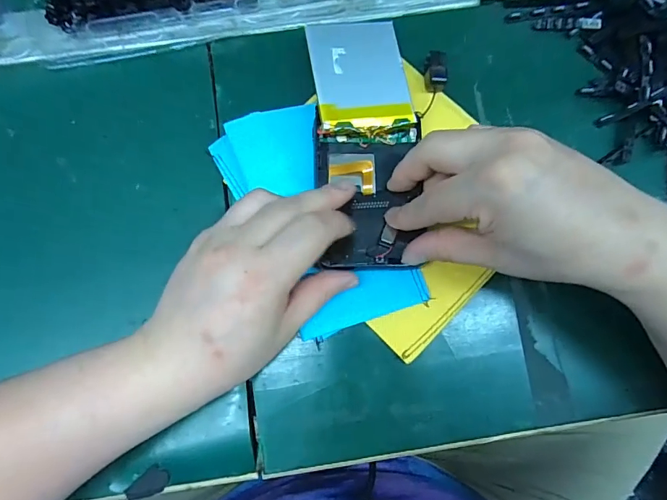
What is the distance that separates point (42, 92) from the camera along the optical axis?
1.003 ft

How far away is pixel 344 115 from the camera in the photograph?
10.65 inches

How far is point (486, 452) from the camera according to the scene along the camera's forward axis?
0.43 metres

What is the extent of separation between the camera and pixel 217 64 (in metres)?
0.30

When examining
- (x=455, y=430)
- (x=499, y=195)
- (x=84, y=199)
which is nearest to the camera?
(x=499, y=195)

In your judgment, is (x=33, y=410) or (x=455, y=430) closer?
(x=33, y=410)

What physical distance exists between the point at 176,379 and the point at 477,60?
0.29m

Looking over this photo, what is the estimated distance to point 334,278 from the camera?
256mm

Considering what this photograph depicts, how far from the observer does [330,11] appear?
1.022 feet

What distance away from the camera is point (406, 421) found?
262mm

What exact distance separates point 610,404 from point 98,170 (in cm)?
37.5

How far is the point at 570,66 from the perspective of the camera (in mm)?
309

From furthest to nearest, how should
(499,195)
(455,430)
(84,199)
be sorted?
(84,199) → (455,430) → (499,195)

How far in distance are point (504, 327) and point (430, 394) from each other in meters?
0.07

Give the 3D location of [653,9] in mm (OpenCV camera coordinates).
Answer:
(217, -163, 288)

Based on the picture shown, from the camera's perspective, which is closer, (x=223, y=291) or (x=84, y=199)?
(x=223, y=291)

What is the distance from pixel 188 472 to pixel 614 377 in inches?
10.90

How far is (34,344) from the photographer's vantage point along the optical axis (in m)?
0.28

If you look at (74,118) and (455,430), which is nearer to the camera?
(455,430)

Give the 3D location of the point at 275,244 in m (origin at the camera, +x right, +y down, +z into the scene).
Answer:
(-0.029, -0.003, 0.210)

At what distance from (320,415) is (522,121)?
24.4 cm

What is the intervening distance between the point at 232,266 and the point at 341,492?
0.672ft

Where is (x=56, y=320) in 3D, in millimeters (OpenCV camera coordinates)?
(-187, 47, 285)
